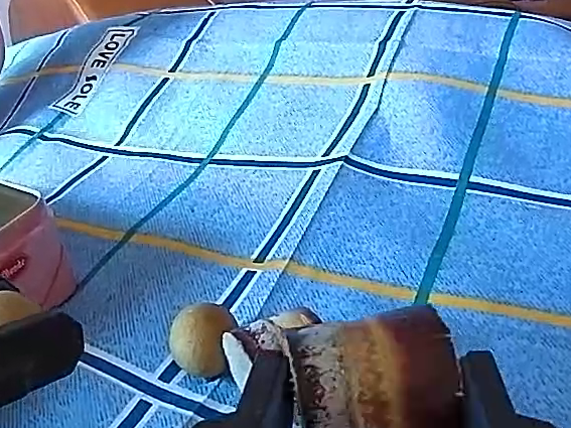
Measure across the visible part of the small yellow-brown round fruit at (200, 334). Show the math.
Actual size ≈ 2.6 cm
Opposite edges: (193, 375), (207, 303)
Apparent size = √((207 − 193)² + (375 − 303)²) = 73 px
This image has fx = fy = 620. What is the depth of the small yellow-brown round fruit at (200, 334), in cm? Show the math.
Distance = focal length × actual size ÷ apparent size = 620 × 2.6 ÷ 73 = 22.1 cm
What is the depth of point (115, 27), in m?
0.481
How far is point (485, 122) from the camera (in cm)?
33.9
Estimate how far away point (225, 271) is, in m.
0.273
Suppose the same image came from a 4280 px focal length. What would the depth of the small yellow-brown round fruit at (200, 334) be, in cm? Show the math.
Distance = focal length × actual size ÷ apparent size = 4280 × 2.6 ÷ 73 = 152.4 cm
